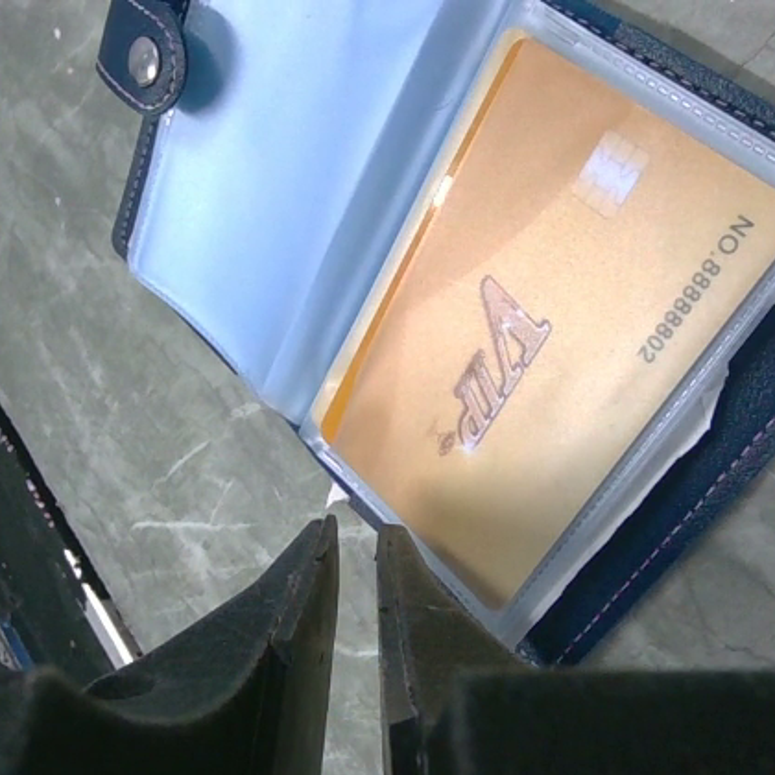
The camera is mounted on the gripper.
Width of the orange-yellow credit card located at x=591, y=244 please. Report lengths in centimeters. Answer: The orange-yellow credit card located at x=591, y=244: about 5.6 cm.
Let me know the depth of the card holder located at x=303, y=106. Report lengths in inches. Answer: Its depth is about 6.1 in.
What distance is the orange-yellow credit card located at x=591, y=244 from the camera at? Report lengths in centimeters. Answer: 12.7 cm.
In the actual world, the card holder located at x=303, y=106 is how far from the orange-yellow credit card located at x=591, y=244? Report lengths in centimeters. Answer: It comes to 6.6 cm.
